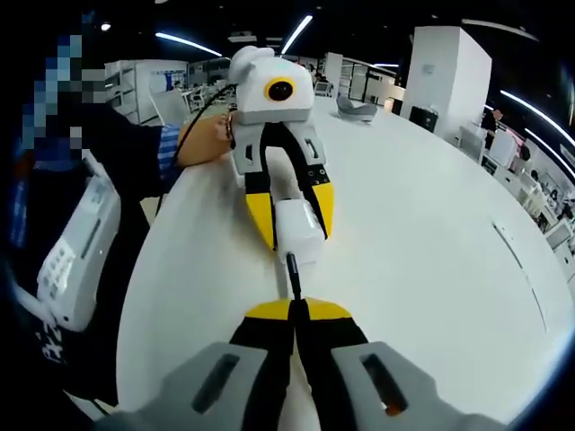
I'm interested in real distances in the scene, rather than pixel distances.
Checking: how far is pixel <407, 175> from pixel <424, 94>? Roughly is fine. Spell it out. Three thousand fifty-four millimetres.
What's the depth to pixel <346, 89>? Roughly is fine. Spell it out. Five thousand three hundred ninety-seven millimetres.
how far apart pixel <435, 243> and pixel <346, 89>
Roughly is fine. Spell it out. Seven thousand forty-six millimetres.
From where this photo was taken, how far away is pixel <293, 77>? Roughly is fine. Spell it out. One hundred twenty-eight millimetres.
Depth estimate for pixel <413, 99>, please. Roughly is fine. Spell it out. Two thousand two hundred seventy-seven millimetres.
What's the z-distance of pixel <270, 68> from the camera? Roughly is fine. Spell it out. One hundred twenty-three millimetres.
